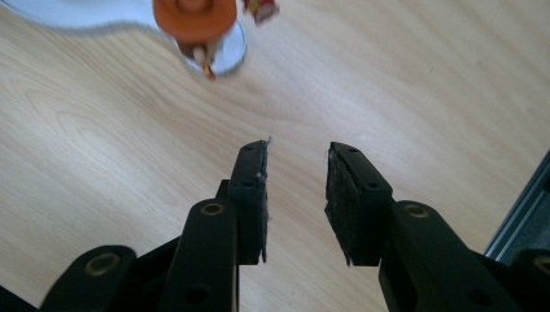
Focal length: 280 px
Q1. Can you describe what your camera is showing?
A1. My open black gripper is over a pale wood-grain surface, with an orange-brown object and something white near the top edge and a dark strip at the right.

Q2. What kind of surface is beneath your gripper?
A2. It is a light surface with a wood-grain pattern.

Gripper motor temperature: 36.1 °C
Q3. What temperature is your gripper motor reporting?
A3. My gripper motor is reporting 36.1 °C.

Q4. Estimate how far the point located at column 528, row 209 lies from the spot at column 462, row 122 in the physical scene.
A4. about 11.8 cm

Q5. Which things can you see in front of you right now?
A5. I can see my two black gripper fingers, an orange-brown rounded object on something white, a small red and yellowish item, and a dark edge at the right.

